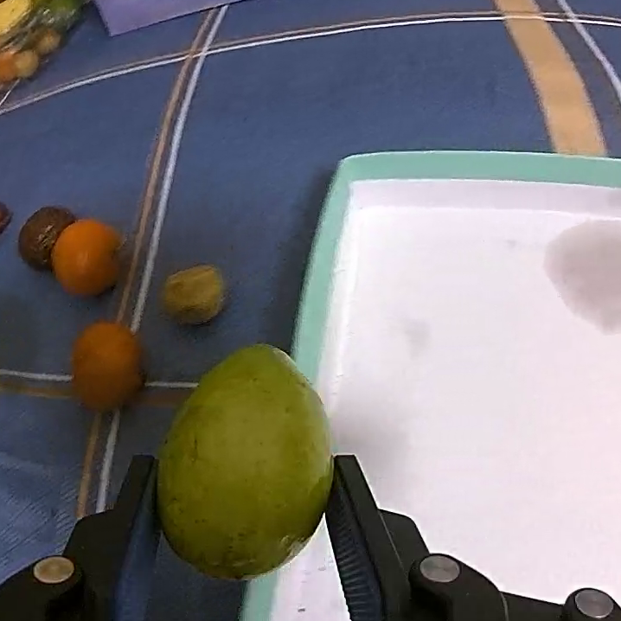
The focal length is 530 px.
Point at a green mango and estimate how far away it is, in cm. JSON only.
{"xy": [242, 463], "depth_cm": 9.4}
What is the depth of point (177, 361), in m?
0.223
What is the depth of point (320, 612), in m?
0.159
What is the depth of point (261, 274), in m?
0.226
